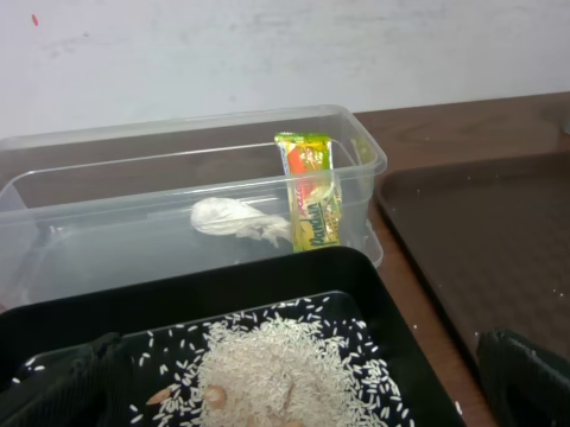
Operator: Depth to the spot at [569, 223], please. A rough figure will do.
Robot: approximately 36 centimetres
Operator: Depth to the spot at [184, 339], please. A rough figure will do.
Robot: approximately 28 centimetres
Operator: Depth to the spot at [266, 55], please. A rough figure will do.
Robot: approximately 54 centimetres
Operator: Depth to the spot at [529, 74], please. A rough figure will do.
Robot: approximately 62 centimetres
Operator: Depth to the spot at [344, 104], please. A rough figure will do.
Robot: approximately 60 centimetres
